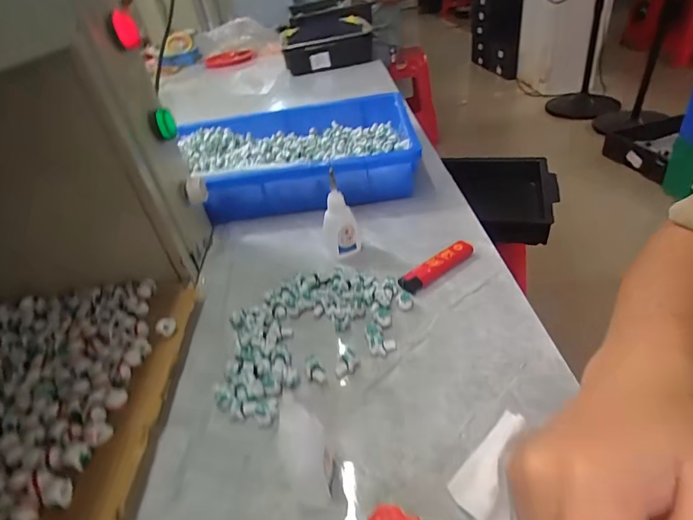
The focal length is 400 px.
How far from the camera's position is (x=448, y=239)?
1.337 ft

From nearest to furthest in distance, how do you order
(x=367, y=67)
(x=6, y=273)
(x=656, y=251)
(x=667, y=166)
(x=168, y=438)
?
(x=168, y=438) < (x=656, y=251) < (x=6, y=273) < (x=367, y=67) < (x=667, y=166)

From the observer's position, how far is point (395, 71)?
2305mm

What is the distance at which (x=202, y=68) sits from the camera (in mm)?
1354

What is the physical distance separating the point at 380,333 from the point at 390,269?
9.1cm

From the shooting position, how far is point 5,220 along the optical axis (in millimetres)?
481

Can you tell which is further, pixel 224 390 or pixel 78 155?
pixel 78 155

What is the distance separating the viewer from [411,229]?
0.428 m

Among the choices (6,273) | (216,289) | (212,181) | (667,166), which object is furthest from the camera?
(667,166)

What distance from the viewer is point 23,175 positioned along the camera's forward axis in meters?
0.464

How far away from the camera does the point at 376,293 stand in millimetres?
338

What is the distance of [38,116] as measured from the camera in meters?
0.430

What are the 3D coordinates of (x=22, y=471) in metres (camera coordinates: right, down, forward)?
(-0.192, 0.125, 0.239)

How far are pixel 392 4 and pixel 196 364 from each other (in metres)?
2.358

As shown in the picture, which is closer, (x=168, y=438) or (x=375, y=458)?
(x=375, y=458)

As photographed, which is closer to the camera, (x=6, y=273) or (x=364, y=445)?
(x=364, y=445)

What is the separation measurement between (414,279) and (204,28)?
1626mm

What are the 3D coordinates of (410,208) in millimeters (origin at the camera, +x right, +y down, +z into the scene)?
(73, -59, 458)

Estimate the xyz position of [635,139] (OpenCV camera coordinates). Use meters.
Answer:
(1.508, -0.626, 2.103)

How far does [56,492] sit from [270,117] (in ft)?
1.832

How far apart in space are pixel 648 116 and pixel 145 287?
2758mm

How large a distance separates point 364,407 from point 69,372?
0.221 m

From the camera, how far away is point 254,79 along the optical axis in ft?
4.568
